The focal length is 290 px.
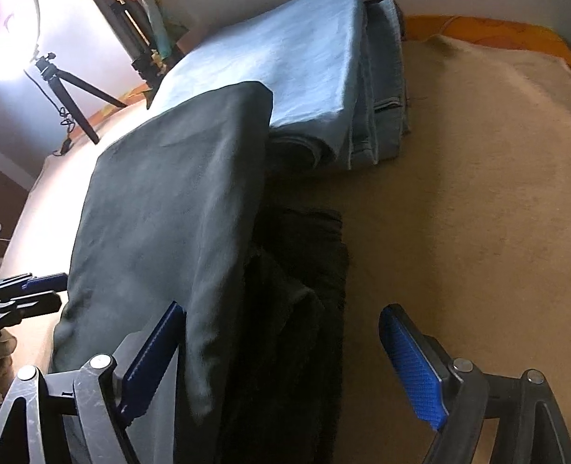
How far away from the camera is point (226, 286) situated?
0.304 ft

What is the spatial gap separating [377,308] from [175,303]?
0.088 metres

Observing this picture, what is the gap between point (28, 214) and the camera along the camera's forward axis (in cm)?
51.9

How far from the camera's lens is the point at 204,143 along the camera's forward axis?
0.127 meters

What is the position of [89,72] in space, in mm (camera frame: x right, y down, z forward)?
(-393, -318, 415)

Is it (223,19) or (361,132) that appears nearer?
(361,132)

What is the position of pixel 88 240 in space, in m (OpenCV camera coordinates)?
(-0.153, 0.008, 0.188)

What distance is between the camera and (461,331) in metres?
0.105

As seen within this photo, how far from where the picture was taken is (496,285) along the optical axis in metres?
0.106

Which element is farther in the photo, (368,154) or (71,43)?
(71,43)

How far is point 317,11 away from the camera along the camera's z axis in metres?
0.203

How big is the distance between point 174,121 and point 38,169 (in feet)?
5.116

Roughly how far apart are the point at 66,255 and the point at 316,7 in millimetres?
390

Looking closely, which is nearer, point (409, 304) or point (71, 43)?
point (409, 304)

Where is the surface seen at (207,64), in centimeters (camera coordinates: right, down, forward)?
(-7.9, -17.3, 25.4)

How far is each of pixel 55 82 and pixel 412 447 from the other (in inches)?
23.65

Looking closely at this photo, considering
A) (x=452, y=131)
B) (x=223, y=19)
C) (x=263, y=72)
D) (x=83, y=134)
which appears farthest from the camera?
(x=83, y=134)

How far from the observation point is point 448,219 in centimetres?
12.9

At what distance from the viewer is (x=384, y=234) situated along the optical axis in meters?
0.141

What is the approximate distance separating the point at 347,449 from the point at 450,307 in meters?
0.079

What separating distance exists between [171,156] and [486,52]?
0.254 metres

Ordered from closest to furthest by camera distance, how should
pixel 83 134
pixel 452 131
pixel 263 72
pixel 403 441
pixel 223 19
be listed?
pixel 403 441, pixel 452 131, pixel 263 72, pixel 223 19, pixel 83 134

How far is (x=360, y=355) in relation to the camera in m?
0.120
